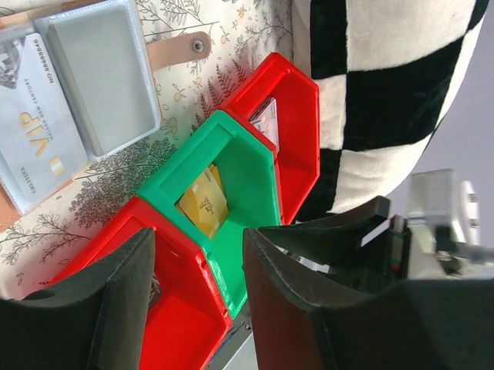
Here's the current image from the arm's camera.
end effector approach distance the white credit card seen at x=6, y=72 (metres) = 0.08
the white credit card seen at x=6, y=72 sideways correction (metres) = 0.10 to the left
